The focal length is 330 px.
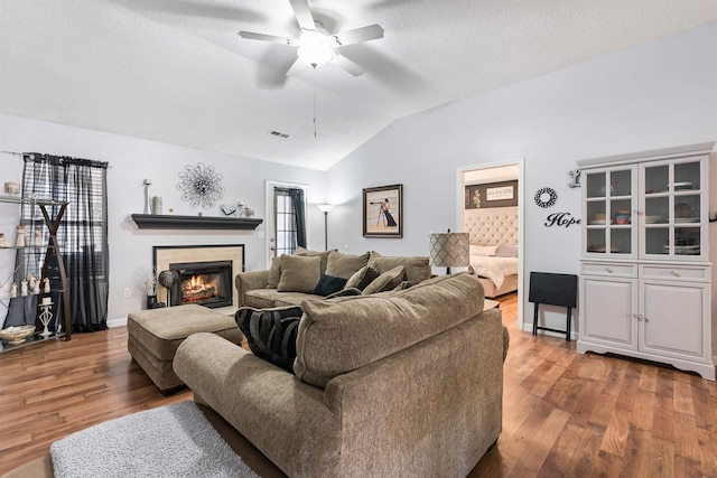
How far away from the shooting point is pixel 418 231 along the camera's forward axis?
494 centimetres

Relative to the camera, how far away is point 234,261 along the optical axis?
201 inches

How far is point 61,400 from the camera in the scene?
2279 millimetres

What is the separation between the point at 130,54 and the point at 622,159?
4526mm

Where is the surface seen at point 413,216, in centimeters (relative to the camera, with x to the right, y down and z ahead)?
(83, -33, 498)

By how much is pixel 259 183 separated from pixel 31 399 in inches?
149

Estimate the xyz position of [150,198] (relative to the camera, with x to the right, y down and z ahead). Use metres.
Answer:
(-2.68, -0.52, 4.31)

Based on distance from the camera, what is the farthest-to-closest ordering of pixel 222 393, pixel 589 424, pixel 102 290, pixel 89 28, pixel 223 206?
pixel 223 206
pixel 102 290
pixel 89 28
pixel 589 424
pixel 222 393

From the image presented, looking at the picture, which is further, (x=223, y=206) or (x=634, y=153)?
(x=223, y=206)

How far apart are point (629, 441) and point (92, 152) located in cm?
548

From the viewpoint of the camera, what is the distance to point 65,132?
12.3ft

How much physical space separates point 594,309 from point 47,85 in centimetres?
562

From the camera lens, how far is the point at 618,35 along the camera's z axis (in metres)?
3.01

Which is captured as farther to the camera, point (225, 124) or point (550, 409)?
point (225, 124)

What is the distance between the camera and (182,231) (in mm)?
4578

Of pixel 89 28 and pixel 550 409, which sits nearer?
pixel 550 409

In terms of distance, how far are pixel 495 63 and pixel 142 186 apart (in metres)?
4.40

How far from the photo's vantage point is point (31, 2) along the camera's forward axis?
8.00 ft

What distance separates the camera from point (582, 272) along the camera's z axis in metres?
3.26

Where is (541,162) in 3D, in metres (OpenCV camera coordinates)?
(2.07, -0.86, 3.78)

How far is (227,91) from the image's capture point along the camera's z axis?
377 centimetres

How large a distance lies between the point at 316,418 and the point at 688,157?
3.55 metres

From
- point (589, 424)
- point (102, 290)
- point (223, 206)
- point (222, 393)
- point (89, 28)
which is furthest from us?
point (223, 206)
